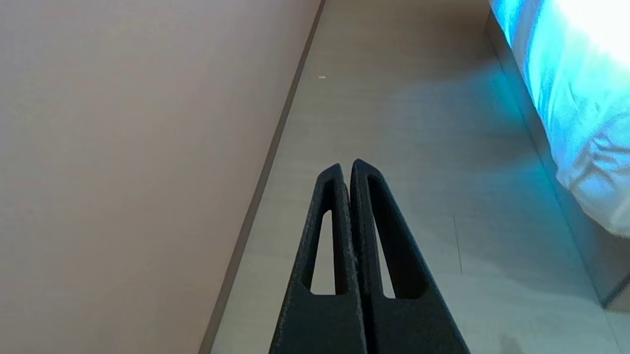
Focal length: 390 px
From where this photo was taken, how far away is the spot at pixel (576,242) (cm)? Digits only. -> 100.2
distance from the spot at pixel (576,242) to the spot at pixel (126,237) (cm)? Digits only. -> 104.3
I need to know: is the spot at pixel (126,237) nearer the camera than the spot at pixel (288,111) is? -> yes
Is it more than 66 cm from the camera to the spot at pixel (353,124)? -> yes
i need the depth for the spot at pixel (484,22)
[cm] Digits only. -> 201.1
